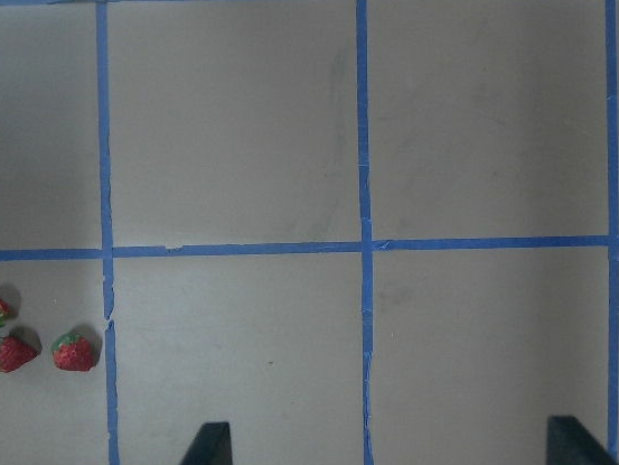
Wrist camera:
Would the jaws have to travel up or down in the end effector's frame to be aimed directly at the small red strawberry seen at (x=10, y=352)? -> Down
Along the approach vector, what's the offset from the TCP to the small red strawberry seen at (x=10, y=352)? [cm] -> 29.7cm
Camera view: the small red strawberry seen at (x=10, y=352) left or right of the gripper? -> Left
